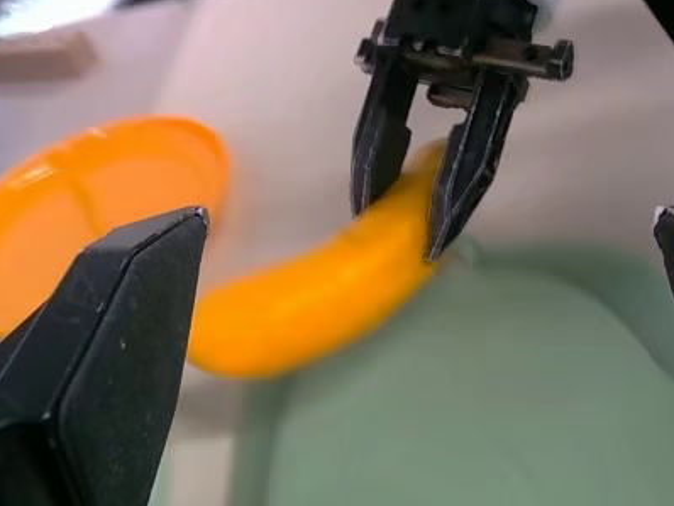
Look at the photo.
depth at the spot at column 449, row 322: 30.5 cm
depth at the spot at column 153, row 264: 8.2 cm
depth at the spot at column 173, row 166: 46.4 cm
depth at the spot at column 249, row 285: 26.6 cm
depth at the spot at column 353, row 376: 30.4 cm
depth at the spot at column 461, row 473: 26.6 cm
